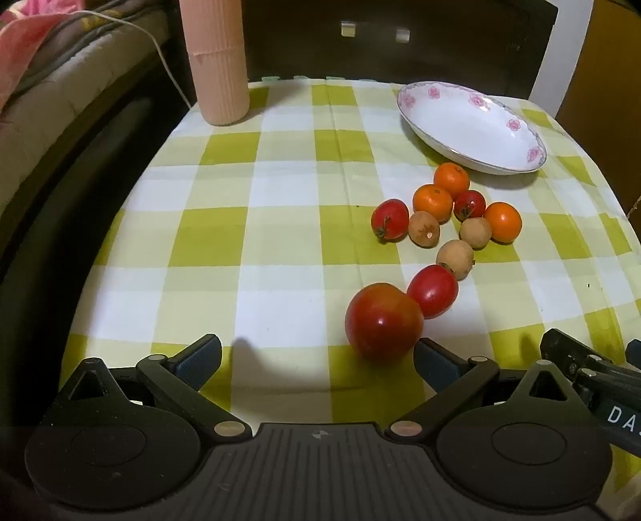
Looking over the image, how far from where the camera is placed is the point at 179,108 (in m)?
0.325

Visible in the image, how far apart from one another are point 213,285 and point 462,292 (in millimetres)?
173

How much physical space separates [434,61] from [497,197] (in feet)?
0.797

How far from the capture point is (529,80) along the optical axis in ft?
1.052

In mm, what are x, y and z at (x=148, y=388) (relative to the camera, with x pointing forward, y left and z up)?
(77, 53, -36)

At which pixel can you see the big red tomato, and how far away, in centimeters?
(383,319), 14.9 centimeters

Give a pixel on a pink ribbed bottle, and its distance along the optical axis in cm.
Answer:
[216, 60], 22.4 cm

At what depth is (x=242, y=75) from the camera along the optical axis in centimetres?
26.1

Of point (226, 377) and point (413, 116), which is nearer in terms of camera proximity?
point (226, 377)

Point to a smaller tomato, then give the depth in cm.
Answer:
(433, 291), 17.3 cm

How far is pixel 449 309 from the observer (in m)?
0.192

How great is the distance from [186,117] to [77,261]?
0.738ft

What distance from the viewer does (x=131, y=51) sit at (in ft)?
0.727

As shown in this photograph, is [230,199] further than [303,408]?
Yes

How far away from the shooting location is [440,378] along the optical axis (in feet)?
0.364

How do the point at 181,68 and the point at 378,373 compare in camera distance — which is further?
the point at 181,68

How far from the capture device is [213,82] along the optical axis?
24.6cm

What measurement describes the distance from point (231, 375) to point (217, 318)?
38 millimetres

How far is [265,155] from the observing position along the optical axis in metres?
0.268

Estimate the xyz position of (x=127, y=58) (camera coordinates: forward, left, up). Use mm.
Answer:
(222, 219, 243)
